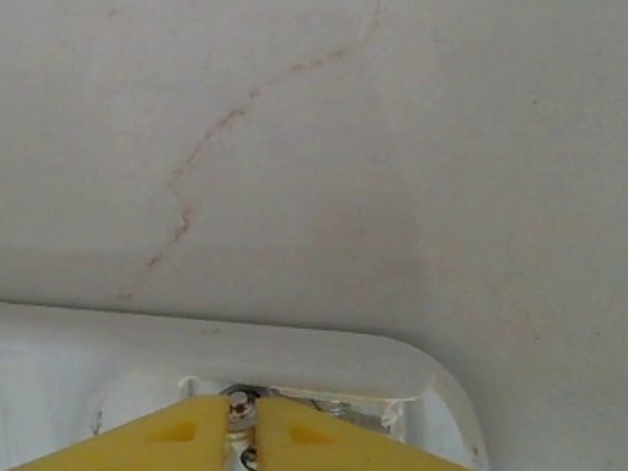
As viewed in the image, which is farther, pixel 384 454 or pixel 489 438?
pixel 489 438

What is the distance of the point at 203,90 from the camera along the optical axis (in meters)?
0.110

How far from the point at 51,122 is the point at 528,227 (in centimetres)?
8.2

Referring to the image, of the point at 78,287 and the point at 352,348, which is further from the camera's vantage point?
the point at 78,287

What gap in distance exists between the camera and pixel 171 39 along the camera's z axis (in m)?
0.110

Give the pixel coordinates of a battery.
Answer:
[243, 438]

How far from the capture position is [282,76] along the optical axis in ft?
0.350

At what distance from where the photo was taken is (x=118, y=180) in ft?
0.389

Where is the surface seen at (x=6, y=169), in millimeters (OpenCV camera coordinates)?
(-58, -12, 124)

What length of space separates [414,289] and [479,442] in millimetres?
24

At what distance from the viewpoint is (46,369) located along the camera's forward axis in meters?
0.109

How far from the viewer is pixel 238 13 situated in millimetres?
106

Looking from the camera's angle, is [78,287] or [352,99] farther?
[78,287]

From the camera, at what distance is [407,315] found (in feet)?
0.362

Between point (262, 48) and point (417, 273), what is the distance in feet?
0.138

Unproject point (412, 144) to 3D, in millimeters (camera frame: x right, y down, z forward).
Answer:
(14, -14, 104)

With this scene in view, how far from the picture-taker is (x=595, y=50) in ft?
0.311

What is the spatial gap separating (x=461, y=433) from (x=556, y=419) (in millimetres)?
16
